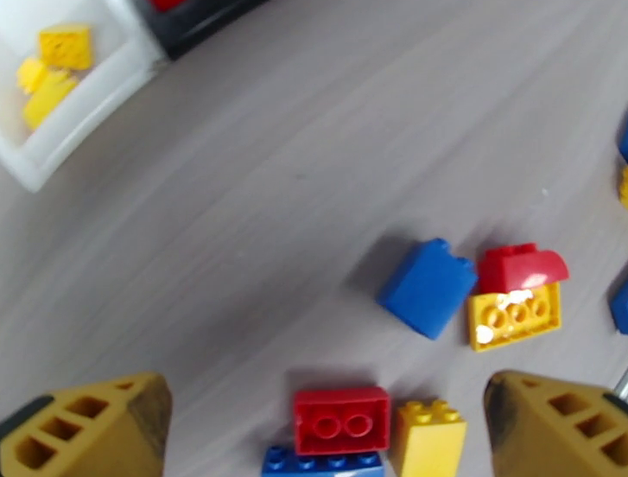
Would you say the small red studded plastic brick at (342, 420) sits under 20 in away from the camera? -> yes
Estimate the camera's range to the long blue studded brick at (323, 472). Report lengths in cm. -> Estimated at 15.3 cm.
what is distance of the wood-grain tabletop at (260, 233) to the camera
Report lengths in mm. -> It's 196 mm away.
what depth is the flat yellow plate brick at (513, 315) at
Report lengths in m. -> Close to 0.185 m.
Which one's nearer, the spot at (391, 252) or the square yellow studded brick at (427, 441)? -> That's the square yellow studded brick at (427, 441).
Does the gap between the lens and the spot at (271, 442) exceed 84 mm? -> yes
